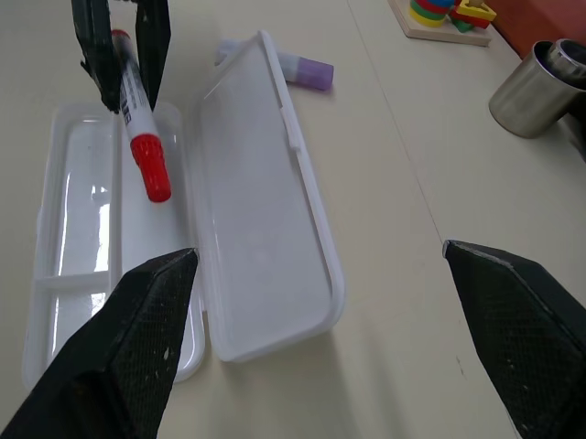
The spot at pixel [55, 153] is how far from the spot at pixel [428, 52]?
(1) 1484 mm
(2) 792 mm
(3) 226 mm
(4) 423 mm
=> 4
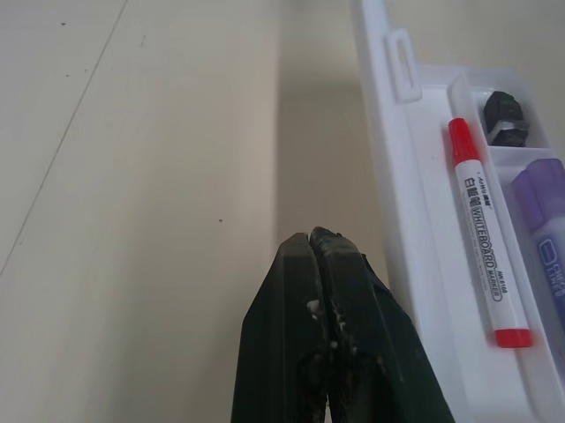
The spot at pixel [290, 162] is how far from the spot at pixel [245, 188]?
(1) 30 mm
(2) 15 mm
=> 1
